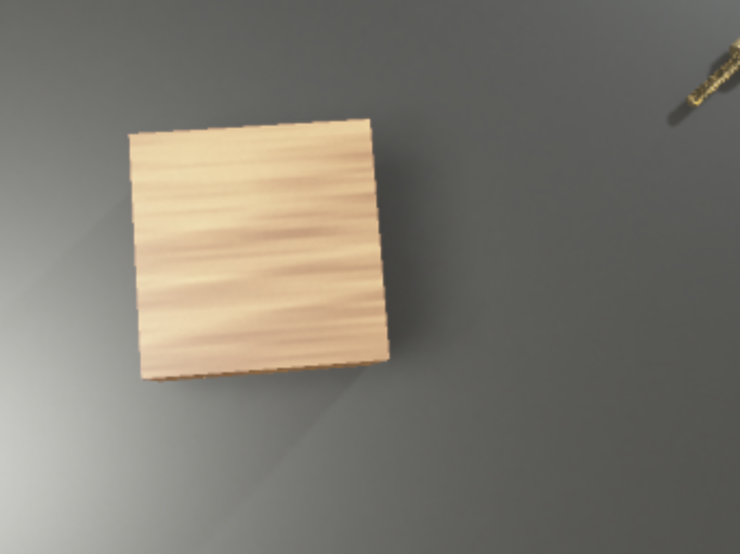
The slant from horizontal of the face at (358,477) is 0 degrees.
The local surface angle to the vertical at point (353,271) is 90 degrees.
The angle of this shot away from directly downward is 7 degrees.
